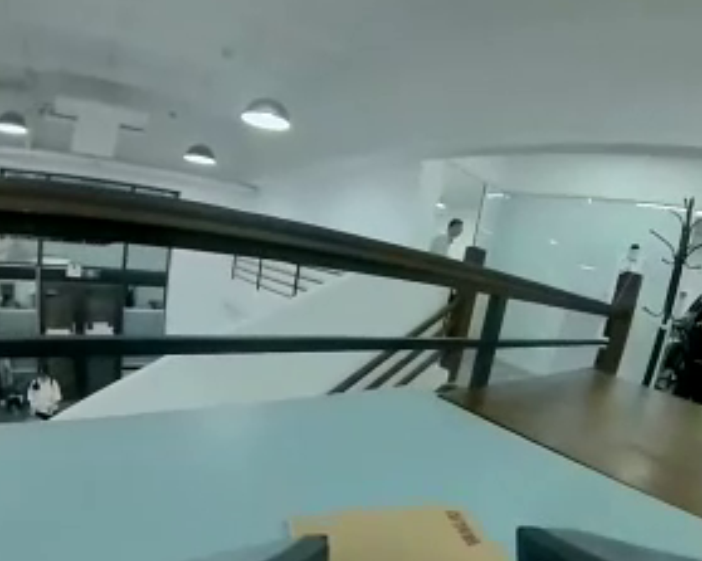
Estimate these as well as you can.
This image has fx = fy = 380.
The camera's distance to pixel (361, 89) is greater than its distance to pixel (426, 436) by 4.1 metres.
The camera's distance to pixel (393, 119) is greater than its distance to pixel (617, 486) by 3.8 metres.
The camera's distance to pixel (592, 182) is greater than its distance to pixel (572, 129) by 1.4 metres.
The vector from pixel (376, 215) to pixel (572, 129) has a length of 2.5 metres.
